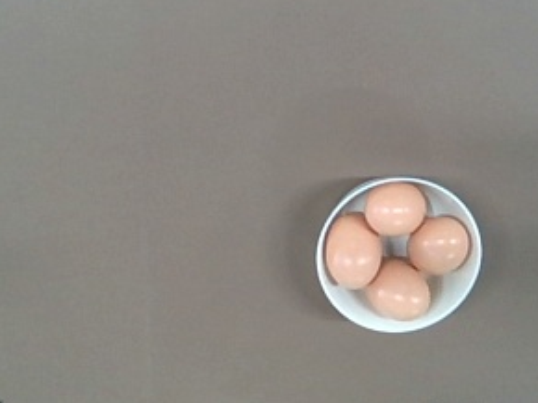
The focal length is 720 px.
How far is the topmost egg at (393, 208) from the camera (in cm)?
51.3
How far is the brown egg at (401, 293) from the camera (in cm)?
51.3
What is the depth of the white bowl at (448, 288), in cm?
51.9
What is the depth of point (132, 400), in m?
0.592
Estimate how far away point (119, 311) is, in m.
0.573
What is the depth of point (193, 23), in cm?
52.1
